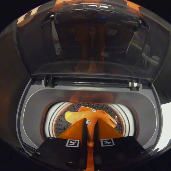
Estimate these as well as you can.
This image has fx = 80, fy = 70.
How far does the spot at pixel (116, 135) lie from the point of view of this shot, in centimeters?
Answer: 7.2 cm
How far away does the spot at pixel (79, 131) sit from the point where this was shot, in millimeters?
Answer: 90 mm
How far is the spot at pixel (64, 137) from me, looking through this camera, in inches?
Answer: 2.8 in
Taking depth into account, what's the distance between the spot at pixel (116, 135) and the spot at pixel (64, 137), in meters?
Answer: 0.067 m
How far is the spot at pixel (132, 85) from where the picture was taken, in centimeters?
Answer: 21.8 cm
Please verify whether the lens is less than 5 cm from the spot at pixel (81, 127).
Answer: Nope
